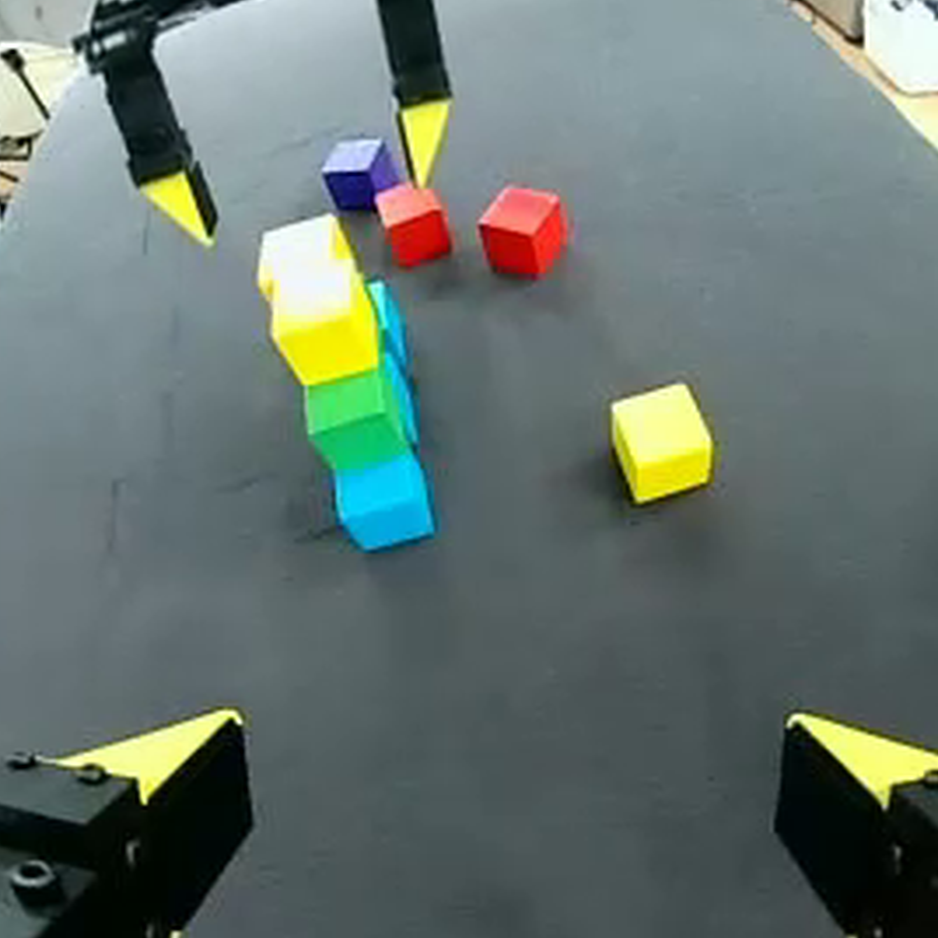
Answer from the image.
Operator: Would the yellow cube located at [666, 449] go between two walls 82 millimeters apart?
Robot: yes
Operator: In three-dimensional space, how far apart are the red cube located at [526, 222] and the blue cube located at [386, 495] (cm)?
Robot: 15.4 centimeters
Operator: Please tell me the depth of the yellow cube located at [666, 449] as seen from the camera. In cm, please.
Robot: 26.9 centimeters
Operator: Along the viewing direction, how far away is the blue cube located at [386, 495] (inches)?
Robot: 10.9 inches
